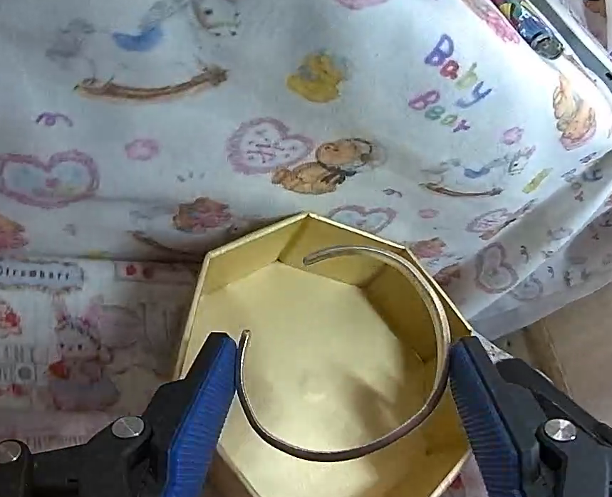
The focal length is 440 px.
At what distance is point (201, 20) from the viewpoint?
3.46 inches

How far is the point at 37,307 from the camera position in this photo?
14.1 cm

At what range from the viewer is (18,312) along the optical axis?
0.136 meters

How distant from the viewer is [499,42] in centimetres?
11.5

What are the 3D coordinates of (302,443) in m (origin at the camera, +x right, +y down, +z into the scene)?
(-0.002, 0.077, 0.161)

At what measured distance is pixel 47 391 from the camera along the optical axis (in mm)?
130

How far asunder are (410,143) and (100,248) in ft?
0.402

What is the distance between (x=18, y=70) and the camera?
8.3 centimetres

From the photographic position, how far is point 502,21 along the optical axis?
5.03 inches

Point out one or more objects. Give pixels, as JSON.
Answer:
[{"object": "open bangle", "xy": [343, 360]}]

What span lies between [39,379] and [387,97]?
0.490 ft

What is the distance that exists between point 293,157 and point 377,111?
33 millimetres

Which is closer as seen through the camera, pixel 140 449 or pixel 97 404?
pixel 140 449

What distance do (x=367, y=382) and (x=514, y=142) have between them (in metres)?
0.120

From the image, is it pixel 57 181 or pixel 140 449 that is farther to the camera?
pixel 57 181

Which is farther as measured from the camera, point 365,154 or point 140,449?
point 365,154

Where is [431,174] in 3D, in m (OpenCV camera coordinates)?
(0.048, -0.028, 0.161)

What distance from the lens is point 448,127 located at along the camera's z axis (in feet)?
0.435
